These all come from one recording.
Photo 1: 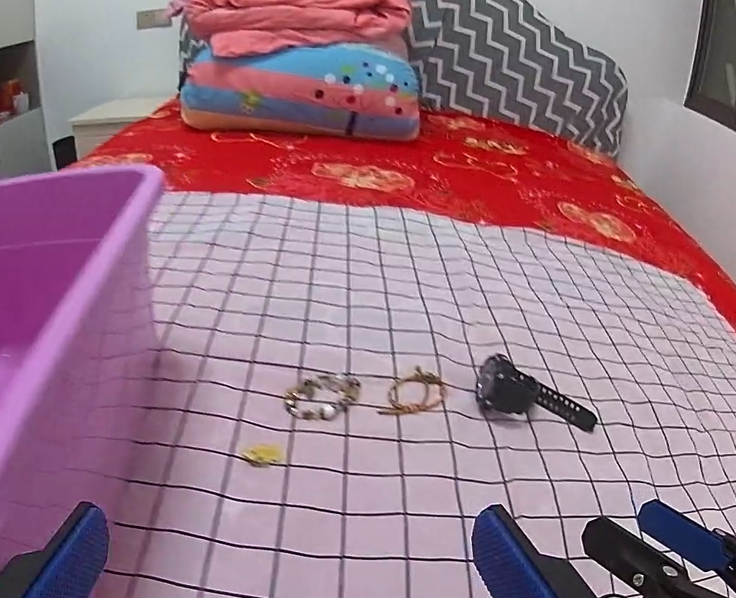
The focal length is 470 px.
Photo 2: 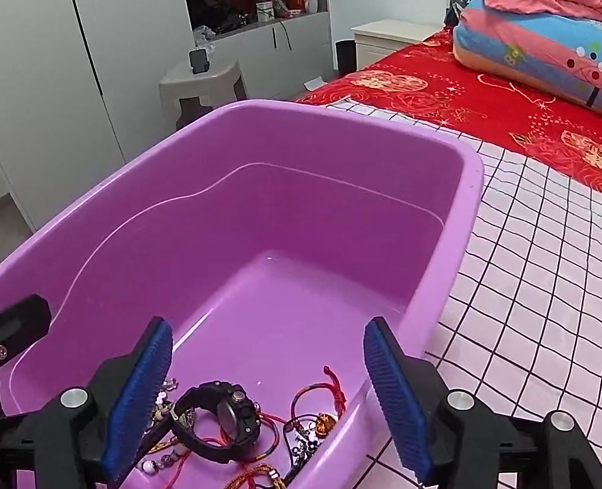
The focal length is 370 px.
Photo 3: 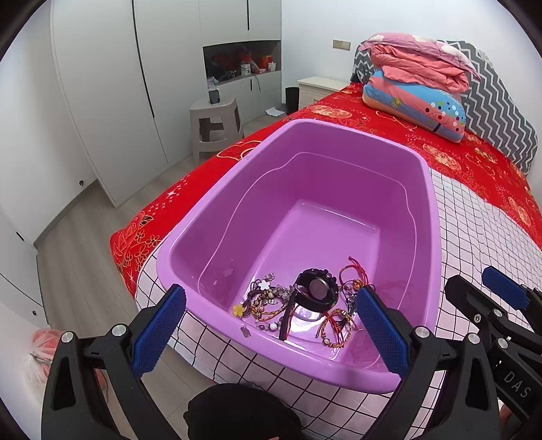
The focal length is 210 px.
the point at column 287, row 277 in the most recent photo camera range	35.4 cm
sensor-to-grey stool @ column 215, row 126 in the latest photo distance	145.9 cm
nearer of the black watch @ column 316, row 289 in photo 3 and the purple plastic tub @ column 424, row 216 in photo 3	the purple plastic tub
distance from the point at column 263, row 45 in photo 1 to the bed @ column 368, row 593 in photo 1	119.0 cm
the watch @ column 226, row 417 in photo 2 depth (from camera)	27.2 cm
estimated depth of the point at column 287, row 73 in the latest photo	195.9 cm
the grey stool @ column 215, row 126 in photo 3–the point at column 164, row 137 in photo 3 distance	39.5 cm
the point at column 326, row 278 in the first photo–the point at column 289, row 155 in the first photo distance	57.5 cm
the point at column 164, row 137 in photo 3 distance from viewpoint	133.6 cm
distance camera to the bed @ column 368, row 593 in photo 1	27.6 cm
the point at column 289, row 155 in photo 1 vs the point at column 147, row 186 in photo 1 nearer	the point at column 147, row 186 in photo 1
